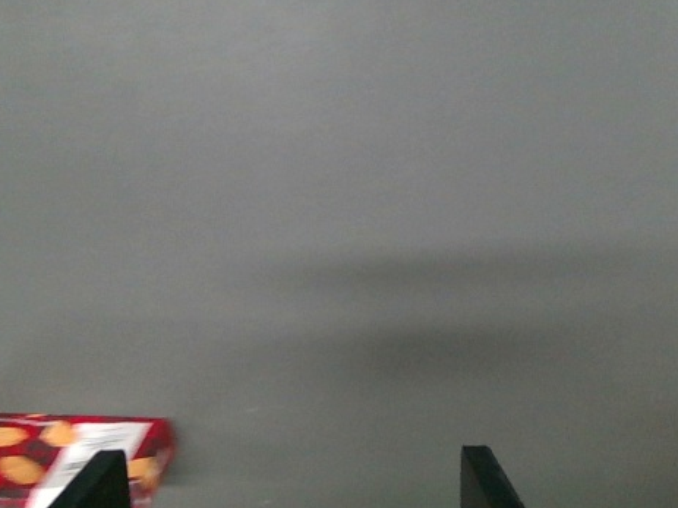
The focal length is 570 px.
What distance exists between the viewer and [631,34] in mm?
492

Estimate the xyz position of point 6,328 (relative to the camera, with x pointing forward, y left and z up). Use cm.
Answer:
(55.6, 33.1, -7.4)

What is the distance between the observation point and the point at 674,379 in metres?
0.568

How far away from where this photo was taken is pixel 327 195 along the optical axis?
1.720ft

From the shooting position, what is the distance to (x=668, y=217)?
0.530 m

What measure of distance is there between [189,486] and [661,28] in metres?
0.631

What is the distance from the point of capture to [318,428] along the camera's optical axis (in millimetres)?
582

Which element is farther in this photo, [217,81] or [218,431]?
[218,431]

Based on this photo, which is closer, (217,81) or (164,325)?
(217,81)

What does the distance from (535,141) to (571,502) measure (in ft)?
1.270

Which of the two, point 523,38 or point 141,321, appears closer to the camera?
point 523,38

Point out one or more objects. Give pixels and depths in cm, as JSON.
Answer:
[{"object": "box", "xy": [32, 463], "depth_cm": 51.6}]

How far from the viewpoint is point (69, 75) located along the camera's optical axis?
19.64 inches

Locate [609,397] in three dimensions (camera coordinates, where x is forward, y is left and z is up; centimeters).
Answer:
(57.3, -27.5, -14.6)

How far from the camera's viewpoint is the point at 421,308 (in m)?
0.550

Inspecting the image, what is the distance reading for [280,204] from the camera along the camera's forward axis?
0.526 meters

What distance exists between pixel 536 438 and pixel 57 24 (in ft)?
1.971

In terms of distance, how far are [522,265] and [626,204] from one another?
109 mm
